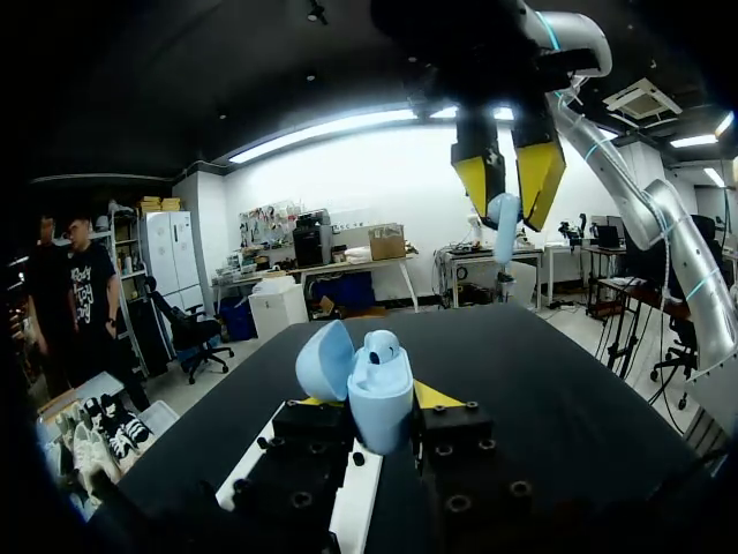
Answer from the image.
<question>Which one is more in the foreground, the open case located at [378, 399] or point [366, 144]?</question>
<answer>The open case located at [378, 399] sits closer.</answer>
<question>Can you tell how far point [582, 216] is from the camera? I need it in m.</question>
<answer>2.17 m, roughly.</answer>
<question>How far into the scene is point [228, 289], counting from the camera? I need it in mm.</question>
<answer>Roughly 3136 mm.</answer>
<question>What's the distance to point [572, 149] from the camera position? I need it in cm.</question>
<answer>The camera is 236 cm from point [572, 149].</answer>
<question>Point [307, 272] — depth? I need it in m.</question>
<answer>The camera is 2.72 m from point [307, 272].</answer>
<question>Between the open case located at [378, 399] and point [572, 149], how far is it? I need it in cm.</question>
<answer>About 420 cm.</answer>
